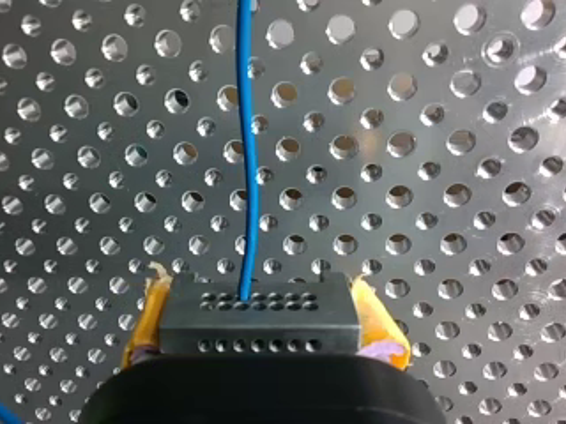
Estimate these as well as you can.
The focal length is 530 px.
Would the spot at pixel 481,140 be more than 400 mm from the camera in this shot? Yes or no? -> no
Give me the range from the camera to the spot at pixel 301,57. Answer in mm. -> 185 mm
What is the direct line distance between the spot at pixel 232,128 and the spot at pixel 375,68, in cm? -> 5.5 cm
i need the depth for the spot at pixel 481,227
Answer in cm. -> 20.5 cm
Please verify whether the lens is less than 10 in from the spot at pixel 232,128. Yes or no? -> yes
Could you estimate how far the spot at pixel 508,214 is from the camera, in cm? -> 20.1 cm
